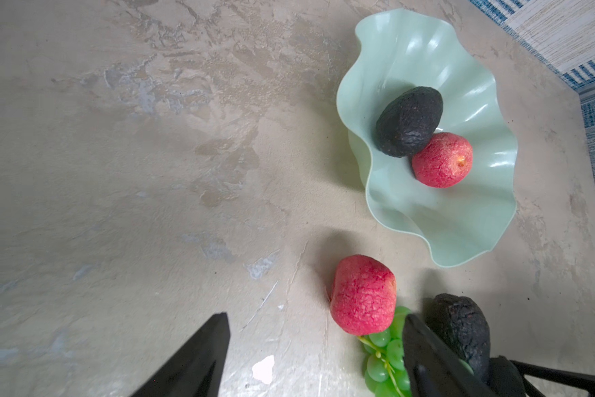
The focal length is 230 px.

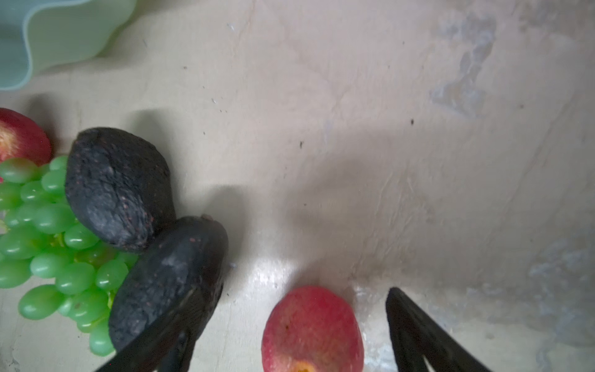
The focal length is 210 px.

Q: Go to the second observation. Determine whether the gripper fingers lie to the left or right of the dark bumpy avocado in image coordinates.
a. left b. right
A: b. right
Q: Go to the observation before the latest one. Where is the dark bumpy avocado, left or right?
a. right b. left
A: a. right
